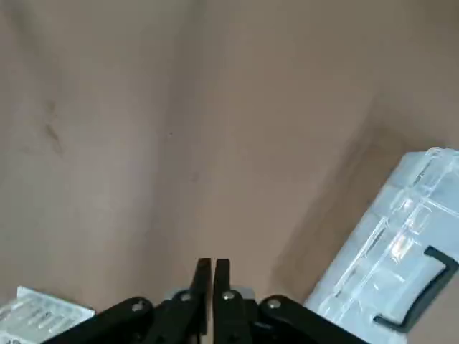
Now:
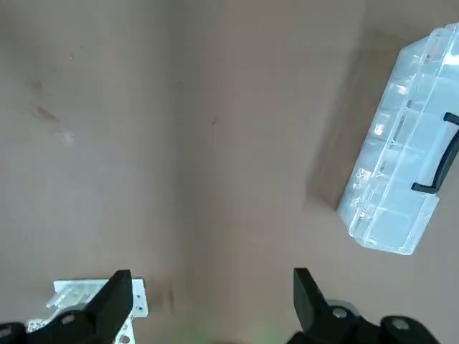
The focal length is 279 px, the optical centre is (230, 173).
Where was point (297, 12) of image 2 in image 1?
[299, 91]
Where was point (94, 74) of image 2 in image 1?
[99, 107]
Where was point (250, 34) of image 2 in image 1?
[248, 102]
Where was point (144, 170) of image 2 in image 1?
[121, 206]
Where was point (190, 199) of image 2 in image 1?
[156, 247]
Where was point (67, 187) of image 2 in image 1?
[52, 202]
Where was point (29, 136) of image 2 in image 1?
[33, 148]
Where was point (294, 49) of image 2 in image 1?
[289, 127]
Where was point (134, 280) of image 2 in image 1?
[88, 309]
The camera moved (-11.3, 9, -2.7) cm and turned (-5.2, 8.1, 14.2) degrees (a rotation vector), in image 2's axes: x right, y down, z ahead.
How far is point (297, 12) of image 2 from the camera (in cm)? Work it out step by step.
Match in image 1: (299, 91)
Lens distortion: small
Corrected for the turn = (299, 91) rotated by (5.2, -8.1, -14.2) degrees = (235, 55)
Shift in x = 235 - 297 = -62 px
Pixels from centre = 235 - 230 = 5 px
Depth = (focal length * move right - pixels from centre * move ahead) / shift = (279 * (-11.3) - 5 * (-2.7)) / (-62) = (-3152.7 - (-13.5)) / (-62) = -3139.2 / (-62) = 50.6 cm
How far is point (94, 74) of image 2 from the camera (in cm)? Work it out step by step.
Match in image 1: (99, 107)
Lens distortion: small
Corrected for the turn = (99, 107) rotated by (5.2, -8.1, -14.2) degrees = (26, 116)
Shift in x = 26 - 94 = -68 px
Pixels from centre = 26 - 230 = -204 px
Depth = (focal length * move right - pixels from centre * move ahead) / shift = (279 * (-11.3) - (-204) * (-2.7)) / (-68) = (-3152.7 - 550.8) / (-68) = -3703.5 / (-68) = 54.5 cm
